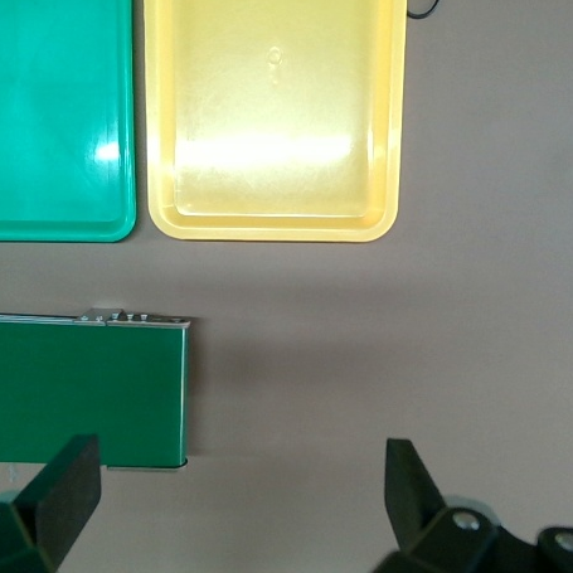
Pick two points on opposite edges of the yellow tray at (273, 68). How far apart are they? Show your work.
True size ≈ 26.3 cm
Edges: (146, 105), (401, 105)
Size in pixels = 401 - 146 = 255 px
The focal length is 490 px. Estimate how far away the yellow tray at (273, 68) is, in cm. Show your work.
Distance from the camera = focal length * true size / size in pixels = 490 * 26.3 / 255 = 50.5 cm
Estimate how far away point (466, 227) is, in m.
0.55
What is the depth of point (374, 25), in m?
0.51
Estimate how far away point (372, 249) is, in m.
0.55
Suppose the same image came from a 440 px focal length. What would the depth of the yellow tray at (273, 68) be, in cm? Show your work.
Distance from the camera = focal length * true size / size in pixels = 440 * 26.3 / 255 = 45.4 cm
